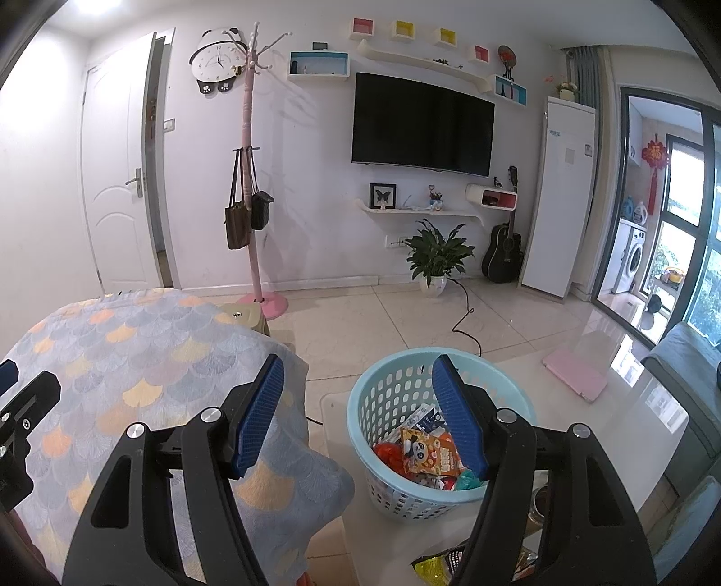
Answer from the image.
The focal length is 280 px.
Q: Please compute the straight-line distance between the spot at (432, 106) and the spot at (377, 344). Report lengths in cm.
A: roughly 151.1 cm
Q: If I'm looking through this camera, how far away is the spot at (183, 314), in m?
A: roughly 0.353 m
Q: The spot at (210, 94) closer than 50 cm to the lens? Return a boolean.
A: false
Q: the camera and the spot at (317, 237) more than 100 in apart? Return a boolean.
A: false
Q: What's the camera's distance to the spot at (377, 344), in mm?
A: roughly 1435 mm
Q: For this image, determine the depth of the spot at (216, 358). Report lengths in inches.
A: roughly 11.3 in
